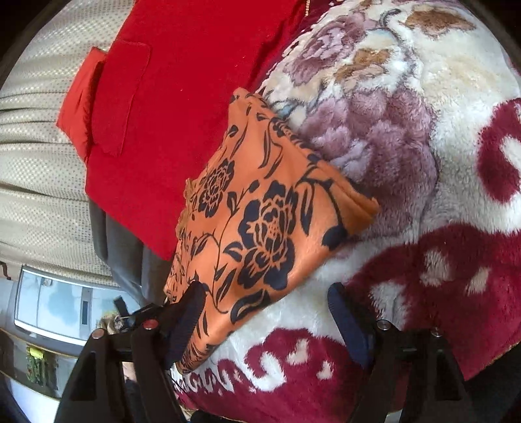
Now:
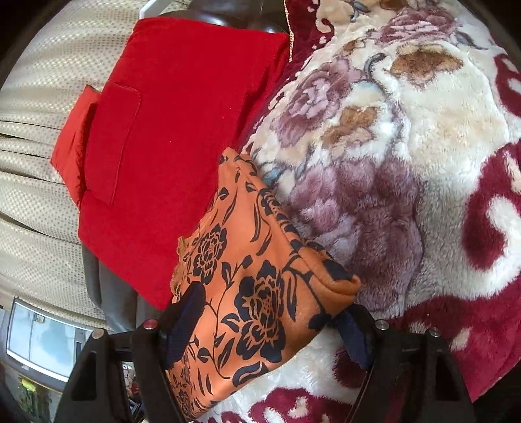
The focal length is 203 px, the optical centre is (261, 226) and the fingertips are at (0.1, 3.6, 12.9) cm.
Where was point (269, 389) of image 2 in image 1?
[268, 330]
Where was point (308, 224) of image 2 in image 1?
[318, 151]
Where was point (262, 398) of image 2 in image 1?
[260, 340]
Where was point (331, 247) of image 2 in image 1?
[341, 170]
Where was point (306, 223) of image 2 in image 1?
[316, 151]
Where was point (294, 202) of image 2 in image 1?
[304, 133]
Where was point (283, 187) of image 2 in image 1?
[294, 121]
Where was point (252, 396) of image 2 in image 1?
[250, 338]
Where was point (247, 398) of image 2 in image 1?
[244, 340]
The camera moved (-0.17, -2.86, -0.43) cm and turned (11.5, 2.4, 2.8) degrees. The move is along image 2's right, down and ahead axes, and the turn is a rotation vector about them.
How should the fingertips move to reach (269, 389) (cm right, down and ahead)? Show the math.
Match in image 1: (268, 330)
Lens distortion: too large to triangulate
Depth ≈ 14.3 cm
Right of the camera ≈ 0.7 cm
Down from the camera ≈ 15.2 cm
Offset = (right, down, depth) - fingertips = (0.7, 15.2, 14.3) - (0.1, 3.6, 12.9) = (0.6, 11.6, 1.4) cm
Is that point where the fingertips would close? no
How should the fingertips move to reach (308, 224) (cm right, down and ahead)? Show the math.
Match in image 1: (318, 151)
Lens distortion: too large to triangulate
Depth ≈ 16.1 cm
Right of the camera = (x - centre x) * depth / focal length = (308 - 261) * 16.1 / 203 = 3.7 cm
Down from the camera = (y - centre y) * depth / focal length = (224 - 226) * 16.1 / 203 = -0.2 cm
Offset = (right, down, depth) - fingertips = (3.7, -0.2, 16.1) - (0.1, 3.6, 12.9) = (3.6, -3.8, 3.2) cm
Is that point where the fingertips would close? no
